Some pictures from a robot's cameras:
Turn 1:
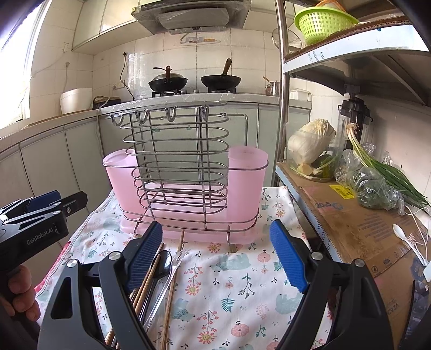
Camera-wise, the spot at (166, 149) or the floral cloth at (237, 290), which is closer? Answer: the floral cloth at (237, 290)
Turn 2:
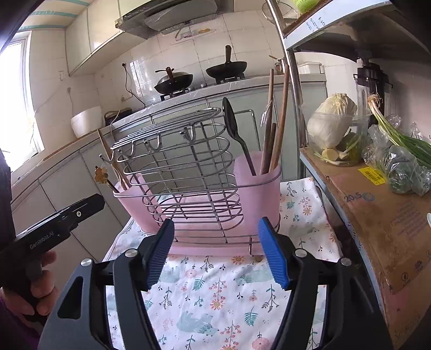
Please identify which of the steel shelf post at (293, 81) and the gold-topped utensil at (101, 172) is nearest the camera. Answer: the gold-topped utensil
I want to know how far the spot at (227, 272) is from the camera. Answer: 25.2 centimeters
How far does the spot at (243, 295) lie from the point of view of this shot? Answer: 20.7 centimeters
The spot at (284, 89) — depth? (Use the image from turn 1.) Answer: 51.1 centimeters
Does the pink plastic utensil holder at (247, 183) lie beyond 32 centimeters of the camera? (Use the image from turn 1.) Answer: no
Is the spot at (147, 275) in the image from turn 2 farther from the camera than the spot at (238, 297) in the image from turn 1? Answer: no
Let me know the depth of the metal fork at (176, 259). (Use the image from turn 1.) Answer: 25.9 centimeters
